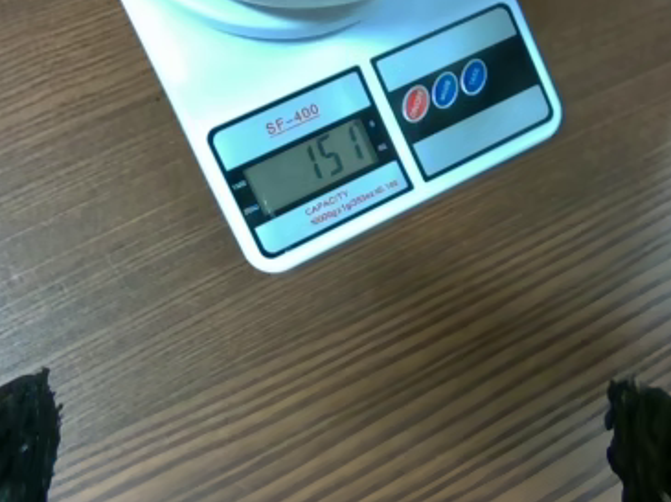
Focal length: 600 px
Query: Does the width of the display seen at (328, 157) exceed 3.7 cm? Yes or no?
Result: no
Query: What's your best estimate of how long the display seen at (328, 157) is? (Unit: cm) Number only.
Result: 5.1
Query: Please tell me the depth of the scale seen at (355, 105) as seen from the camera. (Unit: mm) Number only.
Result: 243
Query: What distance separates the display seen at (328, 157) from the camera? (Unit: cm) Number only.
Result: 24.1
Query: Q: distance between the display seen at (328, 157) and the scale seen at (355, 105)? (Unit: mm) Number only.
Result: 24
